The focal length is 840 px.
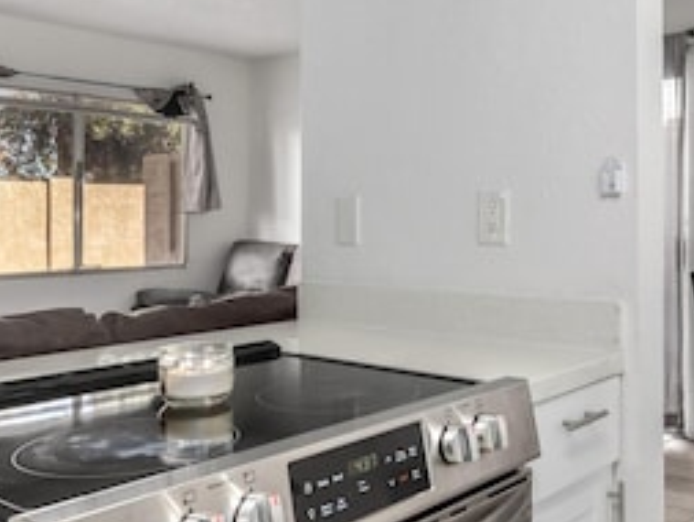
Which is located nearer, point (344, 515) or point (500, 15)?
point (344, 515)

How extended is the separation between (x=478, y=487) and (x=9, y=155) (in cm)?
492

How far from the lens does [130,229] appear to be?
6.10 meters

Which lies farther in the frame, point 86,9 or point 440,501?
point 86,9

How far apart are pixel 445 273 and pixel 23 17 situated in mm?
4303

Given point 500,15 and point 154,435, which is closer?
point 154,435

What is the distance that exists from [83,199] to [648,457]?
15.8 feet

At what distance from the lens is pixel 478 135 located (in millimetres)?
1891

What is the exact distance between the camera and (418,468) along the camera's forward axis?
116 centimetres

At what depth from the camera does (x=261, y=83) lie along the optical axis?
6.53 metres

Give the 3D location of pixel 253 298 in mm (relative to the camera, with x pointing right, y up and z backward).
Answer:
(-247, -101, -2501)

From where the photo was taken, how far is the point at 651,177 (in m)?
1.66

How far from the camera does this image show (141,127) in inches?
241

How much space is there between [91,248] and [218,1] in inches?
78.6

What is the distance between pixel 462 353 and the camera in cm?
169

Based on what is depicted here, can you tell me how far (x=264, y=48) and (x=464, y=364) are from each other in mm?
4877

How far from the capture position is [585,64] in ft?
5.55

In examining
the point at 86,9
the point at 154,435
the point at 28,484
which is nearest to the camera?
the point at 28,484

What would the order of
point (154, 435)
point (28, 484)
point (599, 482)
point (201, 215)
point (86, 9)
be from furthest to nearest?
point (201, 215) > point (86, 9) > point (599, 482) > point (154, 435) > point (28, 484)

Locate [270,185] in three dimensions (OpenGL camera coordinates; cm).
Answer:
(-53, 58, -653)

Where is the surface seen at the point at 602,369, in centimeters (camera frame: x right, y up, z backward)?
(49, -21, -158)

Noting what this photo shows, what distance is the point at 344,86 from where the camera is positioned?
2.18m

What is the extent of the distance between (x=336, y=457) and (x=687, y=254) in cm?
335
